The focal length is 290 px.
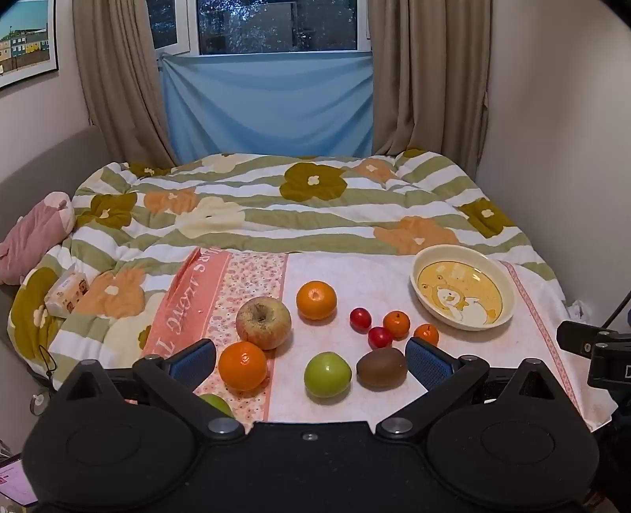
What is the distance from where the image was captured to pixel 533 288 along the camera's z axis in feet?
1.510

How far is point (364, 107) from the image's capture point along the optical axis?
1422 mm

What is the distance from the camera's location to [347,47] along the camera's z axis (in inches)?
47.66

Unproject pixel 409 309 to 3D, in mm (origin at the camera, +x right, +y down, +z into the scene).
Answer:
(155, 56, 445)

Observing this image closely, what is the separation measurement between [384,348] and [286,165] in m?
1.015

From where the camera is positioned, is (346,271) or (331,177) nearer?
(346,271)

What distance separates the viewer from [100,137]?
46.99 inches

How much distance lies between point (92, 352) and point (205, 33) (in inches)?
61.66

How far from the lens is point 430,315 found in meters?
0.433

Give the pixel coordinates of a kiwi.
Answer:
[381,367]

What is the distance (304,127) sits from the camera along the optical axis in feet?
4.871

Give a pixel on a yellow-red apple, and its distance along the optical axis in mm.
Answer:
(263,322), 364 mm

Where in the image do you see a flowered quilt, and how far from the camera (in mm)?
[276, 205], 1031 mm

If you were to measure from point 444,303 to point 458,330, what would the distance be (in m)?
0.055

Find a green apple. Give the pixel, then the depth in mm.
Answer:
(327, 374), 322 mm

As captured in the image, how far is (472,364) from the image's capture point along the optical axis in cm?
8.8

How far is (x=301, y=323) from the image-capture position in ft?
1.409

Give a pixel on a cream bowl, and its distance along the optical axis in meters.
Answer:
[508,292], 0.431 meters

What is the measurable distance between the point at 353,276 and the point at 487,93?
4.690 feet

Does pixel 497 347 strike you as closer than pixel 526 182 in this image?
Yes

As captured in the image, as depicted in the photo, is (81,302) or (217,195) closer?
(81,302)

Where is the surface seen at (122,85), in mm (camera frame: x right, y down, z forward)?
(-980, -982, 1058)
